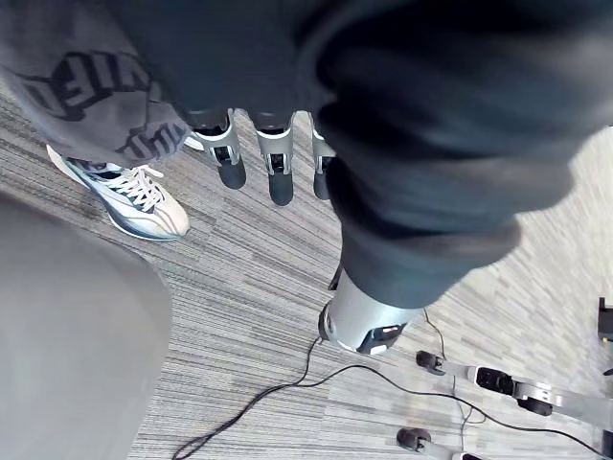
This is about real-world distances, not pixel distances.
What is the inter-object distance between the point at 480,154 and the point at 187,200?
2.114ft

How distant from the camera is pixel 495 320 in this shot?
1.444 m

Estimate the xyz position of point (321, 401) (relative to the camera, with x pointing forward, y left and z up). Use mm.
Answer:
(825, -21, -448)

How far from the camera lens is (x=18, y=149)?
1.527 ft

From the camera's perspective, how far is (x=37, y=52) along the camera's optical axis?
0.119m

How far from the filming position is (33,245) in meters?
0.160

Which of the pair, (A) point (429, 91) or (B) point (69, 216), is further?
(B) point (69, 216)

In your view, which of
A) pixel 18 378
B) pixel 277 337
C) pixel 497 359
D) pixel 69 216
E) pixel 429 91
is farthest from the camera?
pixel 497 359

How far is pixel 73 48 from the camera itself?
0.396ft

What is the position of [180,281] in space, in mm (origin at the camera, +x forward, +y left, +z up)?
(610, 279, -82)

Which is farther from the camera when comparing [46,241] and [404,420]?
[404,420]

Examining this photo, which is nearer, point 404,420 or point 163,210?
point 163,210

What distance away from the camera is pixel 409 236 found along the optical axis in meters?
0.080

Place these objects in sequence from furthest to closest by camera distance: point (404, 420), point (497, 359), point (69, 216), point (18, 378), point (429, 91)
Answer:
point (497, 359), point (404, 420), point (69, 216), point (18, 378), point (429, 91)

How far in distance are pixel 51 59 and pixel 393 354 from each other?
1066mm

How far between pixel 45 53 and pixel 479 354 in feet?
5.311

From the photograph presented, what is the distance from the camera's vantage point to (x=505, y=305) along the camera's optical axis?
1505 mm

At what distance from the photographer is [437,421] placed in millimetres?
1158

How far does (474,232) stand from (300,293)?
73.2cm

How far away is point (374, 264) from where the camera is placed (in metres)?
0.101

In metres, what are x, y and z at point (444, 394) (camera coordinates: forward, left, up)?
(1.188, -0.533, -0.618)
